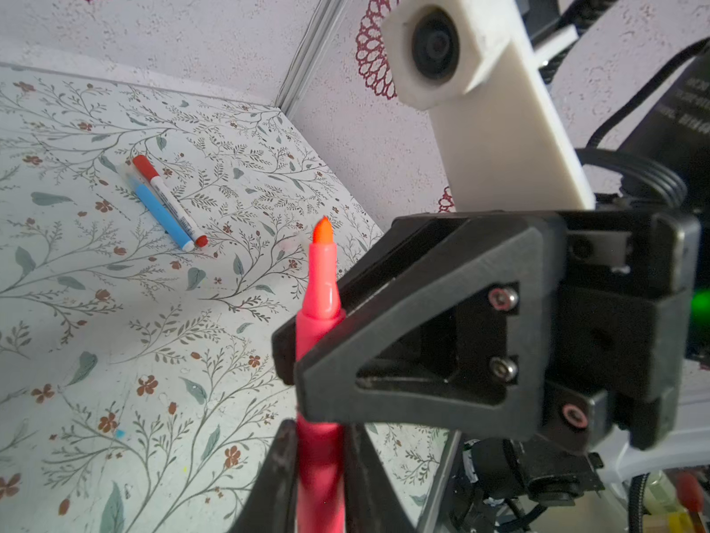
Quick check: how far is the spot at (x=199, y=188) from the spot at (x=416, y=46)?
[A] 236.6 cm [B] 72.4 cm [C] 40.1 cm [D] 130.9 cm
C
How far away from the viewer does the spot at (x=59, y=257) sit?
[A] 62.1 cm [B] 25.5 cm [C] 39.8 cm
B
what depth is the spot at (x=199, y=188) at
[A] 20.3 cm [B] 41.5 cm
B
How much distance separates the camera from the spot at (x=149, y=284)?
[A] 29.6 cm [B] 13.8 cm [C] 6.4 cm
A
